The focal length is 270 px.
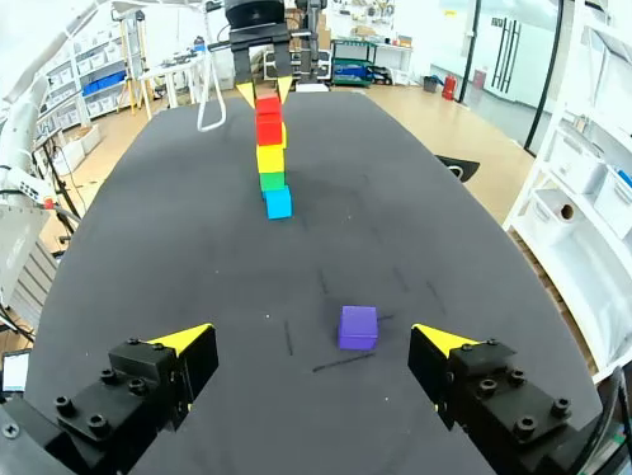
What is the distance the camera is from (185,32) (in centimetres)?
284.1

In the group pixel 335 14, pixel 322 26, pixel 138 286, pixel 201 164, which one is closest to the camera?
pixel 138 286

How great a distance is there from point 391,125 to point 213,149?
16.02 inches

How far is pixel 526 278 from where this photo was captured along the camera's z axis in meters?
0.271

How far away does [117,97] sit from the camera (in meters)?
3.213

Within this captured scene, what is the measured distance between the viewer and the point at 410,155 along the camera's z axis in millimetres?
479

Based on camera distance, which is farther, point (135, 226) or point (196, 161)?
point (196, 161)

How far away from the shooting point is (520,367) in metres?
0.192

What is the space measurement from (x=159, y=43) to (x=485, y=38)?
494.7 centimetres

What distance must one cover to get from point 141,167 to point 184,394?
20.76 inches

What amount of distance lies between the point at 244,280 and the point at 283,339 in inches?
3.16

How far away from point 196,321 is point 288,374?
104 millimetres

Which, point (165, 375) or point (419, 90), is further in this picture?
point (419, 90)

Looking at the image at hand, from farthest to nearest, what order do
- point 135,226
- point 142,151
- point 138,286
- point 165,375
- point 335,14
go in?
1. point 335,14
2. point 142,151
3. point 135,226
4. point 138,286
5. point 165,375

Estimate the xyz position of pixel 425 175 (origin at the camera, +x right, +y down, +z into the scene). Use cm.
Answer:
(18.9, -10.7, 42.9)

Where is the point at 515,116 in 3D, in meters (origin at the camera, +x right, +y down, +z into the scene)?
(2.636, -1.612, 2.550)

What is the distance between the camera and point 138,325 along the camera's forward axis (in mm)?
226

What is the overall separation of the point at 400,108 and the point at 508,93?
170.2cm

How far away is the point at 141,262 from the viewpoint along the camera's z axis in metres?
0.286

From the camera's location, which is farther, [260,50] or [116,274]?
[260,50]

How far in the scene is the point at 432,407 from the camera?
180mm

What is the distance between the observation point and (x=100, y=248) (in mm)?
298

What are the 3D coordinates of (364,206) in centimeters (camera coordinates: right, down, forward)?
(6.7, -4.3, 36.3)
